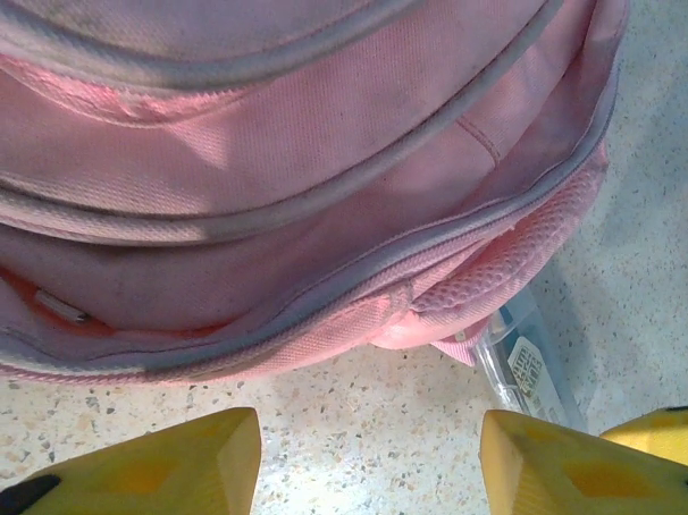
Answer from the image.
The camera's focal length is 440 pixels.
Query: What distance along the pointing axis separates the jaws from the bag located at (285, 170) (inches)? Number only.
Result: 1.4
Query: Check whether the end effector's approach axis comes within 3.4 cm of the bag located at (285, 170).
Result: No.
